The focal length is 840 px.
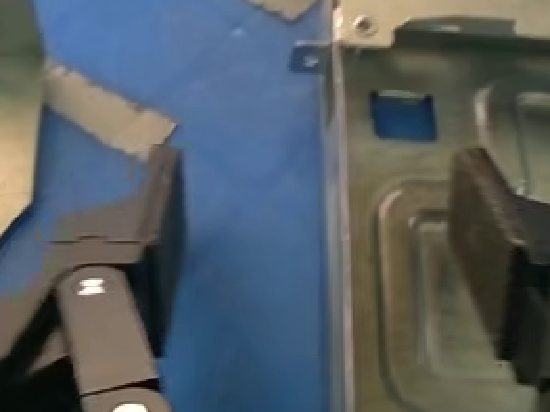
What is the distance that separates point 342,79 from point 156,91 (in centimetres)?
4.9

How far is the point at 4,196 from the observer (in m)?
0.192

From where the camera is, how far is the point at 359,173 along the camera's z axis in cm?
20.2

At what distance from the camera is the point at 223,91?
0.707 feet

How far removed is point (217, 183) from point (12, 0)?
0.064 m

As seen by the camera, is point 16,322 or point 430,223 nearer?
point 16,322

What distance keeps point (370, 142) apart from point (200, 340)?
64 mm

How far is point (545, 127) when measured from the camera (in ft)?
0.691

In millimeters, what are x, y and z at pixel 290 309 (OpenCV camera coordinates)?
(3, 23, 189)

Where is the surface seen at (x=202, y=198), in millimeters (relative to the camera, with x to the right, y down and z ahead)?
(-17, -2, 200)

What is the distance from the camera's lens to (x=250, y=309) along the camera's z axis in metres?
0.188

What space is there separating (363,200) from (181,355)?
2.19 inches

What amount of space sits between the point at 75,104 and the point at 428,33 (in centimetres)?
9.0

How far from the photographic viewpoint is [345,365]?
0.170 meters

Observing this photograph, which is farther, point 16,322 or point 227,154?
point 227,154

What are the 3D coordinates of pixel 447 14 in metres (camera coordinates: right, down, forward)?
(0.041, -0.046, 0.198)

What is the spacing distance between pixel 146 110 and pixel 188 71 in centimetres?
1.6

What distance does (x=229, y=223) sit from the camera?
0.198 m

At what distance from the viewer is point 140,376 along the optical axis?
99mm

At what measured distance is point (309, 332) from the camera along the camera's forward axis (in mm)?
187
